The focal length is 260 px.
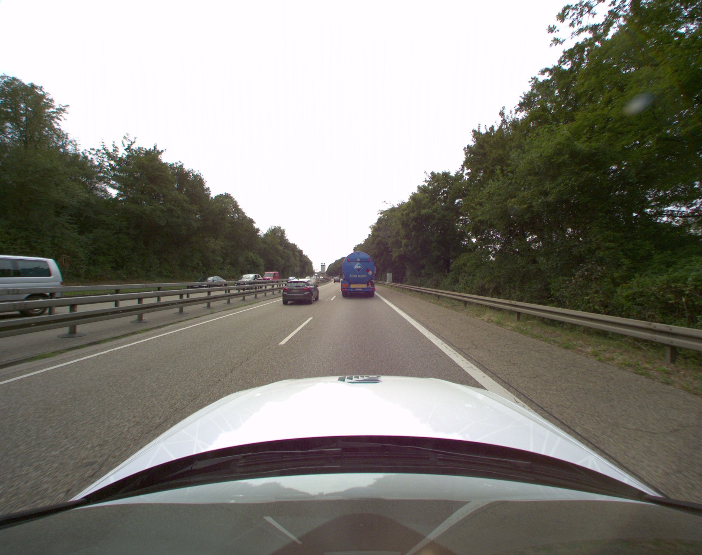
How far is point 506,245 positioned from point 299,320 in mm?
12743

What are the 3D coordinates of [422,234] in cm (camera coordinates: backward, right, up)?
(-2561, 652, 403)

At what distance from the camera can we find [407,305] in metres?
14.3

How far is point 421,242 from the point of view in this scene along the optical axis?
26.0m

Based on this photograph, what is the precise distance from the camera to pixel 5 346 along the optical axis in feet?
17.8

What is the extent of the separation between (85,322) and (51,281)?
453 centimetres

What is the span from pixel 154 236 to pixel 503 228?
121 ft

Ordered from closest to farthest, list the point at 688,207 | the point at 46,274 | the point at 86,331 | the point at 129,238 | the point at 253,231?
the point at 86,331 → the point at 46,274 → the point at 688,207 → the point at 129,238 → the point at 253,231

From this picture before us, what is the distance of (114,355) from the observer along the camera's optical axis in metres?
5.15

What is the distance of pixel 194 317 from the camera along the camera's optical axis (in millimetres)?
10030

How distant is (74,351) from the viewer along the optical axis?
5.66m

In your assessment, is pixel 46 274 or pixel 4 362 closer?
pixel 4 362

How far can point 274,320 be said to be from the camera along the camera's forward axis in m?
9.26

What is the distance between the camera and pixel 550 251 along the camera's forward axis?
35.3 feet

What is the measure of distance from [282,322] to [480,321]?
6654 mm

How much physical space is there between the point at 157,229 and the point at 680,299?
43.0 m

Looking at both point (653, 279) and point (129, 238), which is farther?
point (129, 238)

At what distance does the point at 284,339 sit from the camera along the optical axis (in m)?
6.49

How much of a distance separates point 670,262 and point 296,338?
10817 mm

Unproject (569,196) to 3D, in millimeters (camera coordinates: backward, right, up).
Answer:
(-9677, 7851, 2873)

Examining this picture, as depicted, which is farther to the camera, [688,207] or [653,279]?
[688,207]

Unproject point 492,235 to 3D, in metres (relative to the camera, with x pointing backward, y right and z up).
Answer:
(-15.53, 8.08, 2.34)

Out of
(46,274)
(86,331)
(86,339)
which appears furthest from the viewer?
(46,274)
